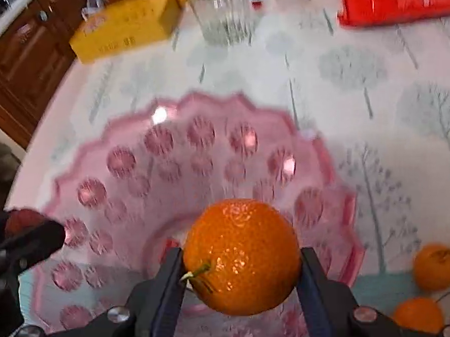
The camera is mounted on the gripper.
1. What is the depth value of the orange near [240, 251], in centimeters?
Estimated at 9.8cm.
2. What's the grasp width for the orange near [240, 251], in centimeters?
About 4.1cm across.
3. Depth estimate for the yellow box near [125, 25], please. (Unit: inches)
Estimated at 17.0in.
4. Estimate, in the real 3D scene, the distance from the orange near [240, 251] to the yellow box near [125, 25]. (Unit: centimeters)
Around 46.5cm, point to point.
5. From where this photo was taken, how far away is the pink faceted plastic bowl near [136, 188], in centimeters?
Its depth is about 29.7cm.
